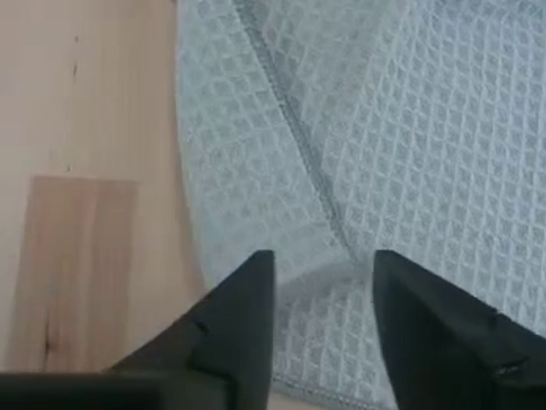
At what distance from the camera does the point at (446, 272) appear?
about 19.7 cm

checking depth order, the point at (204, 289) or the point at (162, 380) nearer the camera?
the point at (162, 380)

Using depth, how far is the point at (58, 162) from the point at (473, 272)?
about 16.1 cm

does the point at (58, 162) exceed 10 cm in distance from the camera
yes

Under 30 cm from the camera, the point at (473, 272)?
yes

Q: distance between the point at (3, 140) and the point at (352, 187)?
about 13.0 cm

